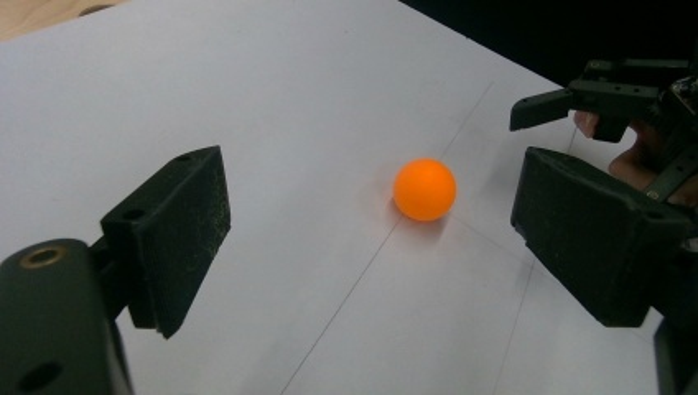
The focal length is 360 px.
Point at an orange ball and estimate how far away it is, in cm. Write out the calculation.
Pixel: (425, 180)
Opposite edges: (394, 189), (455, 189)
Span in pixels = 455 - 394 = 61 px
Real span ≈ 3.7 cm
Depth = focal length × real span / span in pixels = 360 × 3.7 / 61 = 21.8 cm
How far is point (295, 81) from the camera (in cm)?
29.8
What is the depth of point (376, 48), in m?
0.357
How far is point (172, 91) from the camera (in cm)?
25.9
